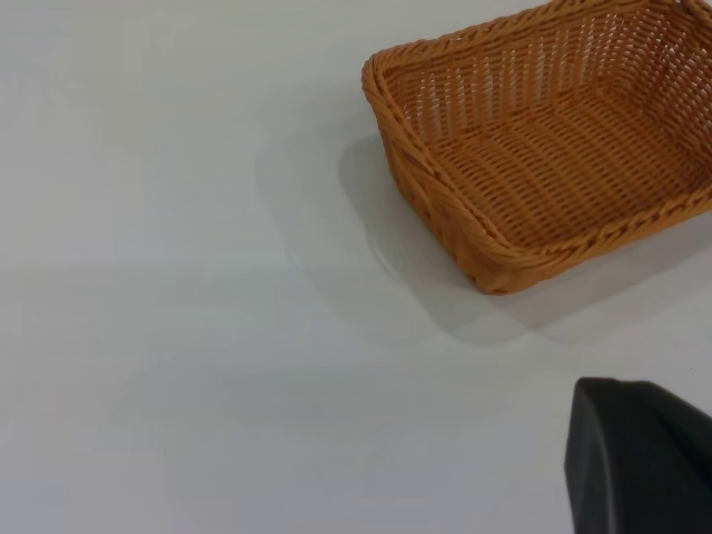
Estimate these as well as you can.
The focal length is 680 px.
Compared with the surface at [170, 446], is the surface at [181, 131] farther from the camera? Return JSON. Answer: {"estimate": true}
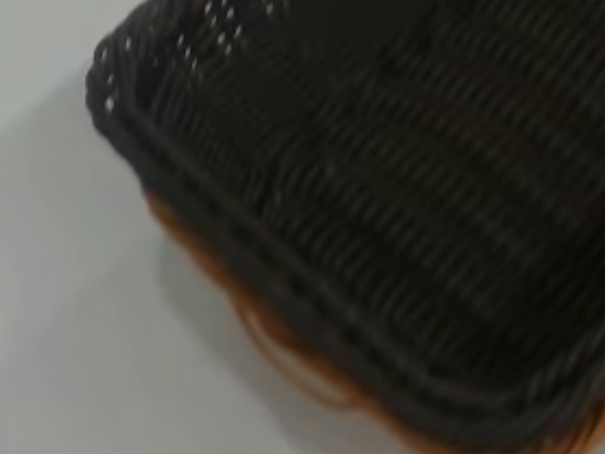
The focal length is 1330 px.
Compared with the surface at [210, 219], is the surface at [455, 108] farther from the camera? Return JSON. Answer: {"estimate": true}
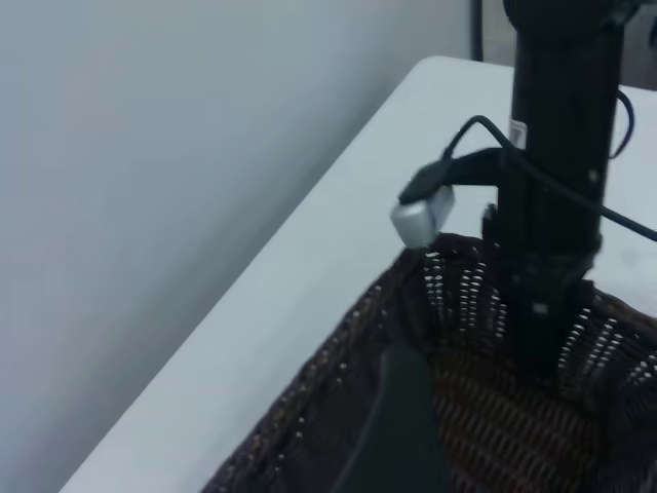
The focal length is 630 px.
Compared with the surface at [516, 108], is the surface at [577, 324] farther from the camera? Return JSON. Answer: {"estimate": true}
